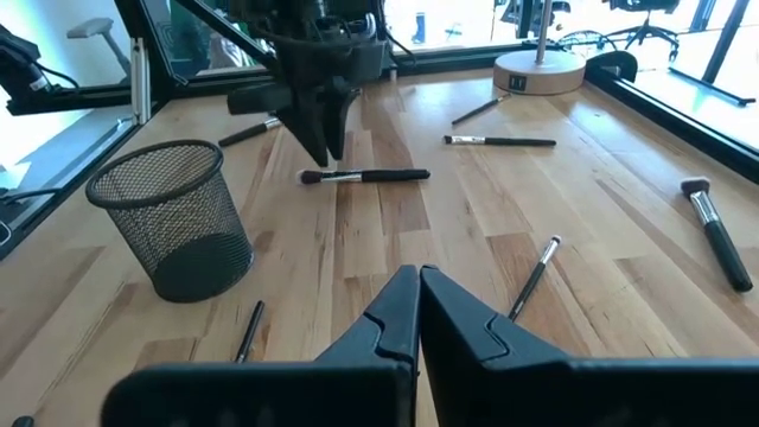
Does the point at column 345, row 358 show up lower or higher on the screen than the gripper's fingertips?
lower
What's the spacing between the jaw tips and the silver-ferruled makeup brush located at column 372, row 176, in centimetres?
32
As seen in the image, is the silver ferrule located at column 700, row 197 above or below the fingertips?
above
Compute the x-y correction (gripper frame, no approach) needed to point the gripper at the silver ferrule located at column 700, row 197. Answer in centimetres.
27 to the right and 5 down
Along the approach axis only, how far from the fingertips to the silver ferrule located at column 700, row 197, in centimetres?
23
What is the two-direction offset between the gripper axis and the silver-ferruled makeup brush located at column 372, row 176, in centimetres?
3 to the left and 5 down
